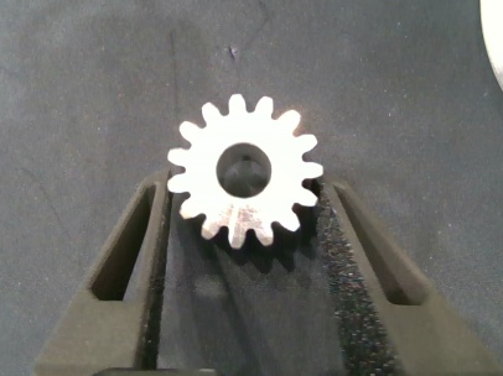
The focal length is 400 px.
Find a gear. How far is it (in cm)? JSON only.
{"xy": [244, 136], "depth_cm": 11.7}
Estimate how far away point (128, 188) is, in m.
0.138
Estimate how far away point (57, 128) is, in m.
0.142
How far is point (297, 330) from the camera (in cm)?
13.1
